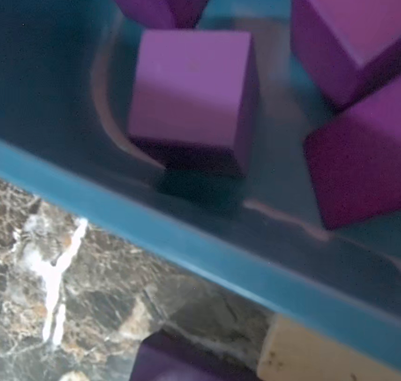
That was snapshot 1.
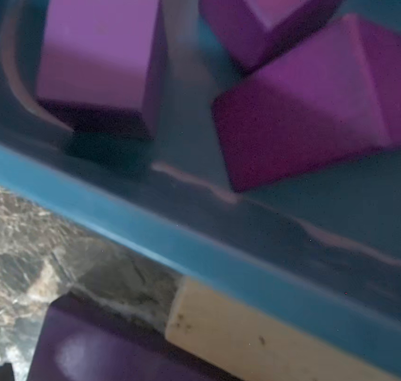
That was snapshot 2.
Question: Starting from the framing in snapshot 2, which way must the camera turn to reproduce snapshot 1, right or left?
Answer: Left

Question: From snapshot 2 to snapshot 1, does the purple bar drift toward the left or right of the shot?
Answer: Right

